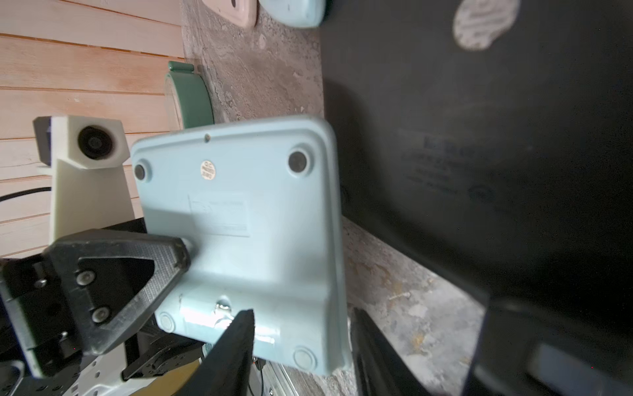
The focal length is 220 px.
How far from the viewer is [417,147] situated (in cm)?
7.8

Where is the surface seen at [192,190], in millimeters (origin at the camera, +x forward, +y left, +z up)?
(109, 55, 2)

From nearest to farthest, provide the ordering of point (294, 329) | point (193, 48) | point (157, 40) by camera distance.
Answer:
point (294, 329)
point (193, 48)
point (157, 40)

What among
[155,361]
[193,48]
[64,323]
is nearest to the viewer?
[64,323]

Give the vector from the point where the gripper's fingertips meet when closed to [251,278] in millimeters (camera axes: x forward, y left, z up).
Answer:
(10, 25, 14)

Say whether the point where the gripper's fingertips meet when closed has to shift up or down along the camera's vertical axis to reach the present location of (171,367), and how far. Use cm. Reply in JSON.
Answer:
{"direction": "down", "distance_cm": 15.9}

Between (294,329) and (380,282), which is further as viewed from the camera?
(380,282)

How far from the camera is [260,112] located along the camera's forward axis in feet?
0.651

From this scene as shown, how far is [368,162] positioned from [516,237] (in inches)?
2.14

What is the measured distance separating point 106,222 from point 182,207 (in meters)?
0.064

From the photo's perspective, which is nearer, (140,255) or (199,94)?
(140,255)

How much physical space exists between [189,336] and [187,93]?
27.3cm

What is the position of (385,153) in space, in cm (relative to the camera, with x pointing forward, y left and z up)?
(9.1, -3.3, 1.6)

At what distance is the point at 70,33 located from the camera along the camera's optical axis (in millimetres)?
336

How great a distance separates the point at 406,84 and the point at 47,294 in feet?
0.598

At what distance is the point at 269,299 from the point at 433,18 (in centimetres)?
10.9

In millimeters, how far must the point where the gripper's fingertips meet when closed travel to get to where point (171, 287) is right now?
69

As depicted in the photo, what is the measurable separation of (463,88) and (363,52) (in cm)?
3.7

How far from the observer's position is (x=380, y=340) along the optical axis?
0.236ft

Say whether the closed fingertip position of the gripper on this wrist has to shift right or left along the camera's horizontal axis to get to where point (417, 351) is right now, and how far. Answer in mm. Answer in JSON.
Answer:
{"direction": "right", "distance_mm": 61}

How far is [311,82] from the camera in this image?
0.140m

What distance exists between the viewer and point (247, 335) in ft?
0.267

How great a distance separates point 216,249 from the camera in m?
0.110

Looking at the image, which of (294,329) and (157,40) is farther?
(157,40)

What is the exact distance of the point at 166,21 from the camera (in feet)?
1.270

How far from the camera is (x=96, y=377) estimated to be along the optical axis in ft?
0.828

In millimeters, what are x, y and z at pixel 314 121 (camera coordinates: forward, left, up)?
(80, -4, 25)
